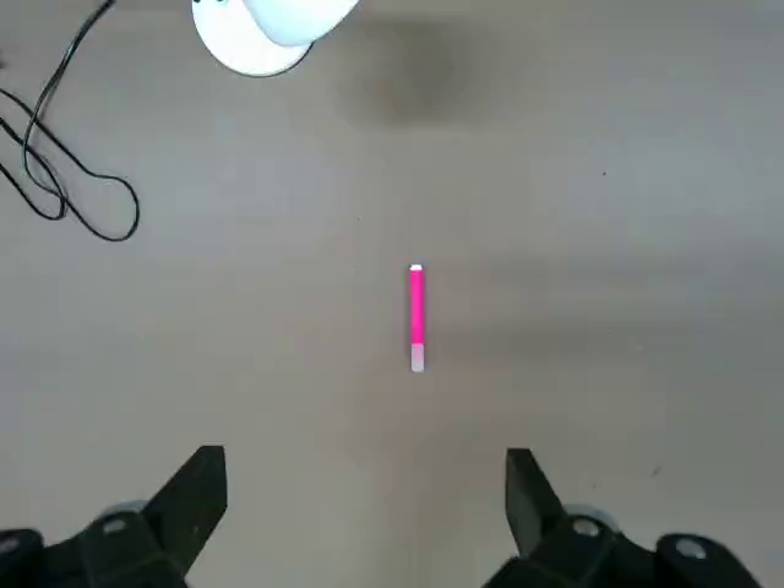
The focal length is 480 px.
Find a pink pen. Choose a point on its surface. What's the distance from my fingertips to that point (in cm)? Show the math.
Where the fingertips would meet: at (369, 455), depth ≈ 15.6 cm
Pink pen: at (418, 316), depth ≈ 58.4 cm
Forward = object depth − fingertip depth = 58.4 − 15.6 = 42.8 cm
Right of the fingertips ≈ 3.8 cm
Down from the fingertips ≈ -3.1 cm
Total distance = √(forward² + right² + down²) = √(42.8² + 3.8² + (-3.1)²) = 43.1 cm
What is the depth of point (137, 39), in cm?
53.7
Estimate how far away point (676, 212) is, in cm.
57.4
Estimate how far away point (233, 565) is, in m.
0.643
